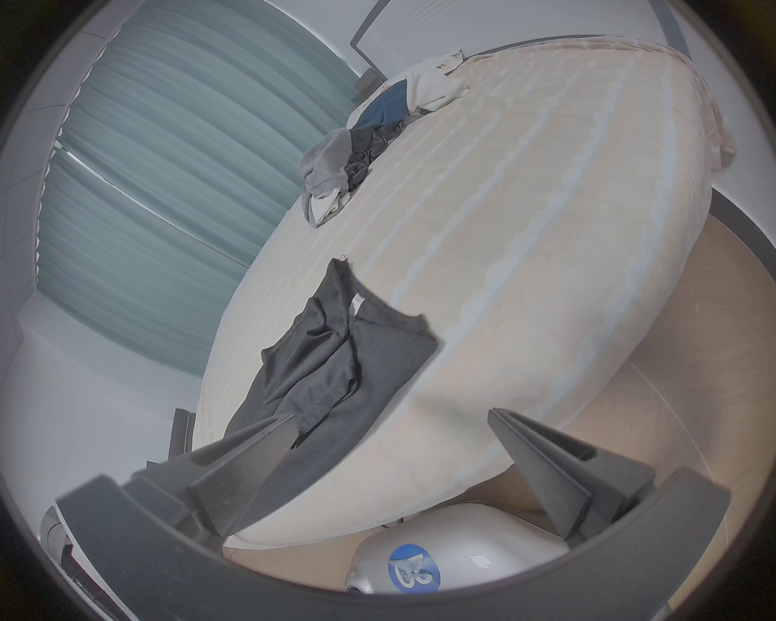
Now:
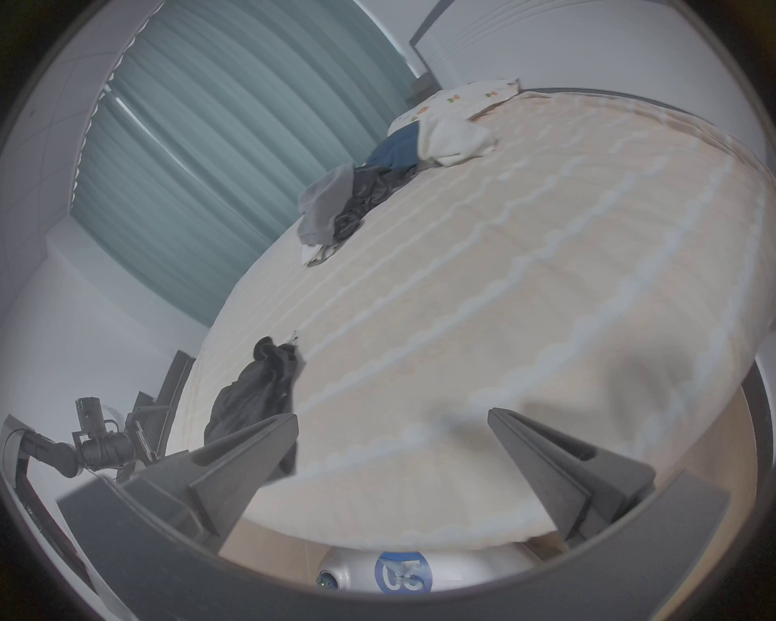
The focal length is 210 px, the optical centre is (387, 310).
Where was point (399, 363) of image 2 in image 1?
[502, 180]
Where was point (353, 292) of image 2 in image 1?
[403, 190]
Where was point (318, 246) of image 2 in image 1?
[335, 192]
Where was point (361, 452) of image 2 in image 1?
[529, 240]
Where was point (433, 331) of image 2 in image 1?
[513, 155]
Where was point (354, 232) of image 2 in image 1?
[365, 177]
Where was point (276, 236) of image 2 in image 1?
[253, 259]
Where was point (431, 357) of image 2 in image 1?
[526, 163]
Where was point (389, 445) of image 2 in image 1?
[552, 214]
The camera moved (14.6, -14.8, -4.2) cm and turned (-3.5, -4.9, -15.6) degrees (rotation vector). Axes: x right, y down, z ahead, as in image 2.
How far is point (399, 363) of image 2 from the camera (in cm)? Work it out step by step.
In image 1: (502, 180)
Lens distortion: too large to triangulate
Depth ≈ 19.1 cm
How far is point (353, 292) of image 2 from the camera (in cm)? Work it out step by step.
In image 1: (403, 190)
Lens distortion: too large to triangulate
Depth ≈ 30.6 cm
